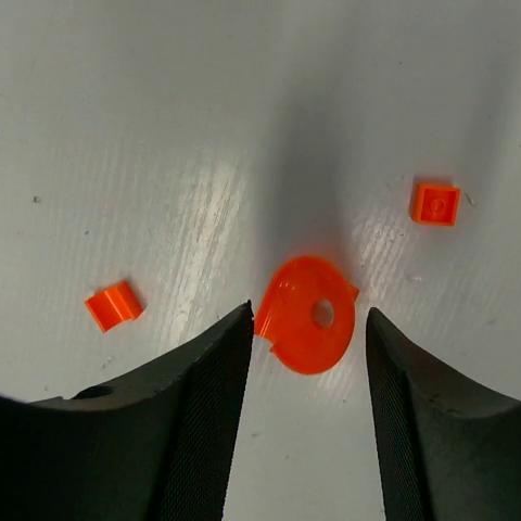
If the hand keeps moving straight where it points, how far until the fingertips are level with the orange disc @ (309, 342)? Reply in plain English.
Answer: Ignoring sideways offset, the orange disc @ (309, 342) is ahead of the fingertips along the gripper's pointing direction by 7 millimetres.
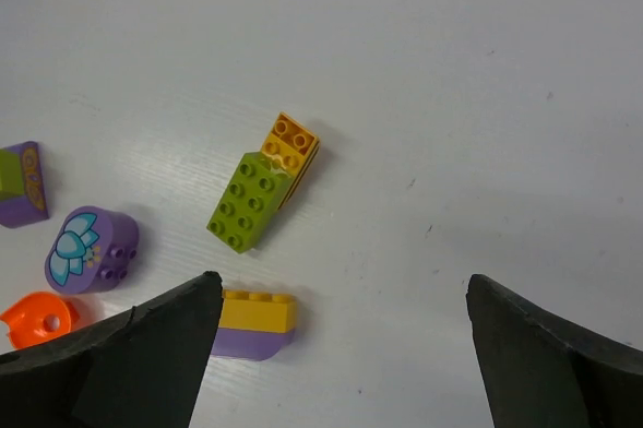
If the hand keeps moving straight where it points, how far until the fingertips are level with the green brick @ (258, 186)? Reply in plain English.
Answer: Ignoring sideways offset, the green brick @ (258, 186) is ahead of the fingertips along the gripper's pointing direction by 120 millimetres.
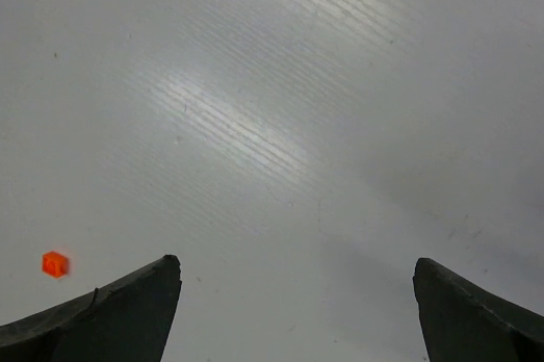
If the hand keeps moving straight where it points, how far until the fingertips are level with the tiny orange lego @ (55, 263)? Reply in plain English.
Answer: Ignoring sideways offset, the tiny orange lego @ (55, 263) is ahead of the fingertips along the gripper's pointing direction by 96 millimetres.
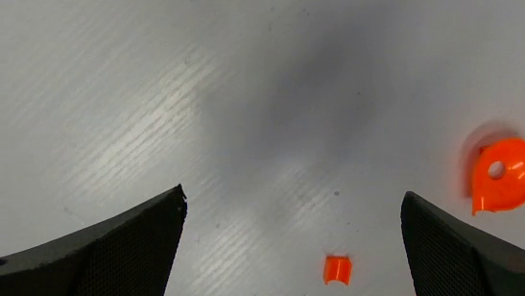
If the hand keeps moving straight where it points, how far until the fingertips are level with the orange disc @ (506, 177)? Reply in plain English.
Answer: Ignoring sideways offset, the orange disc @ (506, 177) is ahead of the fingertips along the gripper's pointing direction by 64 millimetres.
